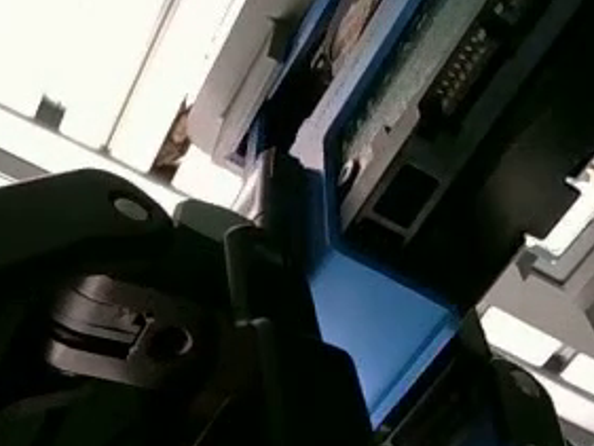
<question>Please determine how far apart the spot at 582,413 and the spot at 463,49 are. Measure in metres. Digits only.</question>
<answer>0.24</answer>
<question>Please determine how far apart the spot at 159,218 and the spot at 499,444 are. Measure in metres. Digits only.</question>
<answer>0.05</answer>
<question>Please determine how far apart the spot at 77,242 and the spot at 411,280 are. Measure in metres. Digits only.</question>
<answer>0.05</answer>
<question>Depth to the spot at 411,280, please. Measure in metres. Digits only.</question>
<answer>0.12</answer>
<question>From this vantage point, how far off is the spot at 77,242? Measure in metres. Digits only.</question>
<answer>0.10</answer>
